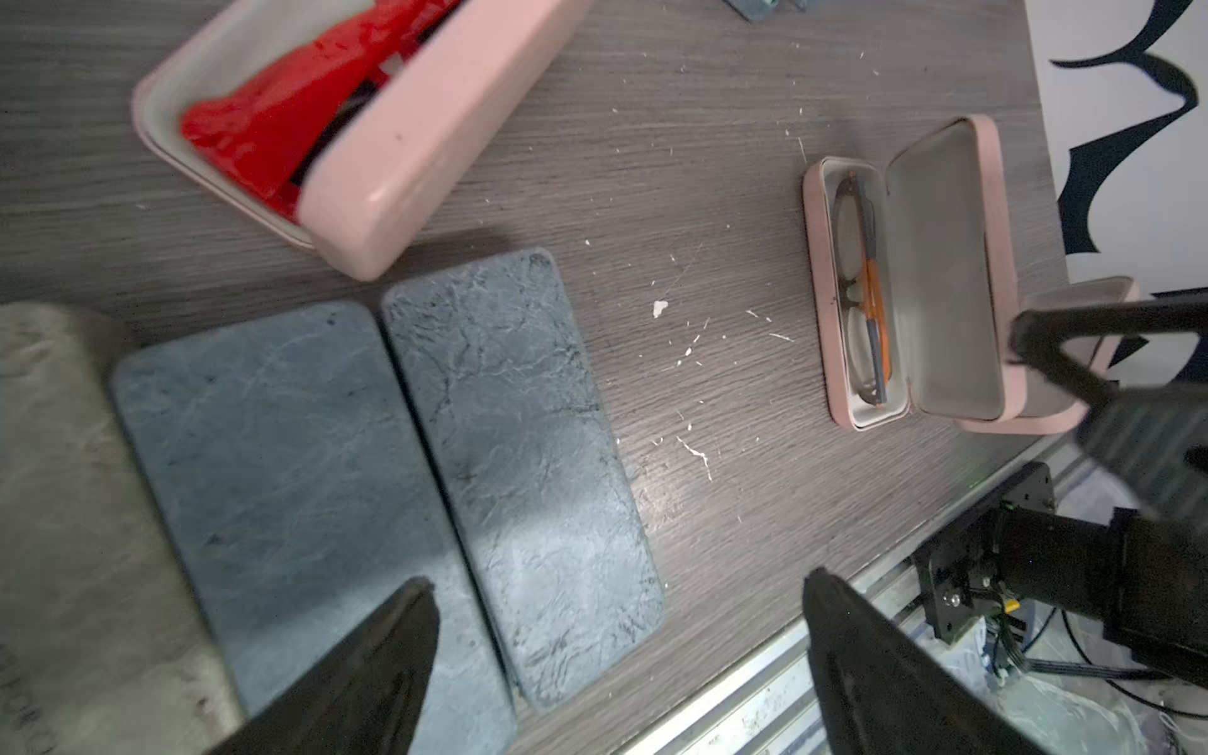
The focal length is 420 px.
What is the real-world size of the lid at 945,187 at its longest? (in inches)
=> about 6.4 inches
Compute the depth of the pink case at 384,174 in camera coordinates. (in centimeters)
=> about 10.0 centimeters
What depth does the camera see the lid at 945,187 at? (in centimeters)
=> about 25.0 centimeters
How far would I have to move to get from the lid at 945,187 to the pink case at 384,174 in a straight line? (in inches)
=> about 11.7 inches
